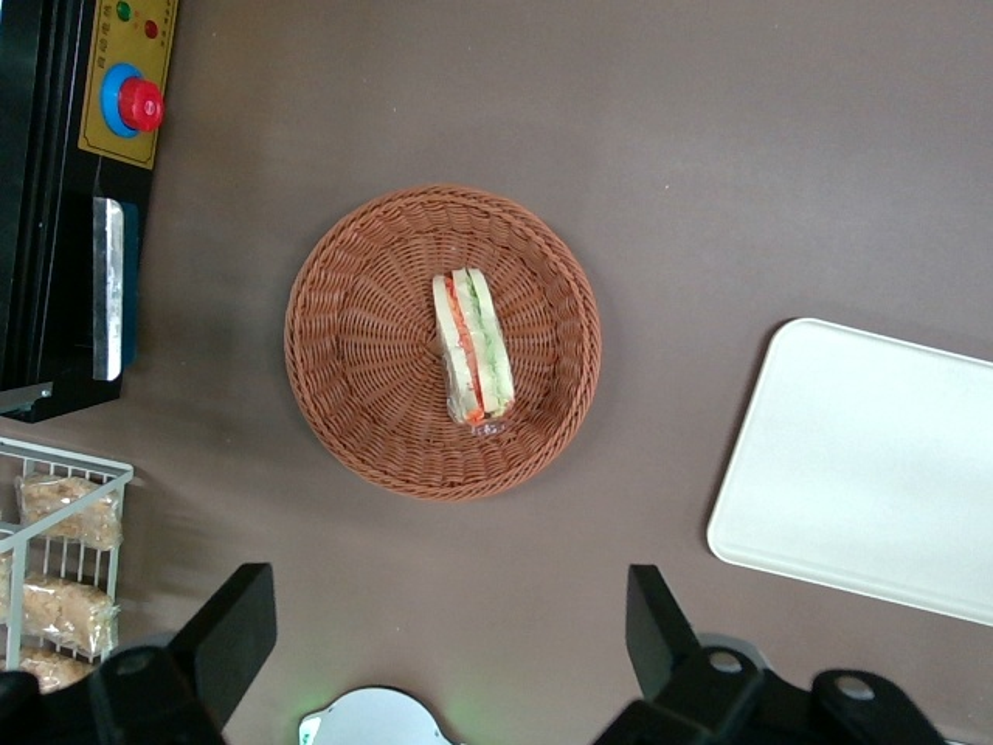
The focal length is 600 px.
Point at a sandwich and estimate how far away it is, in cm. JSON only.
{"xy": [477, 363], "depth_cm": 50.9}
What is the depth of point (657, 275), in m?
0.587
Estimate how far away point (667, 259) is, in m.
0.584
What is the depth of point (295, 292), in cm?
56.6
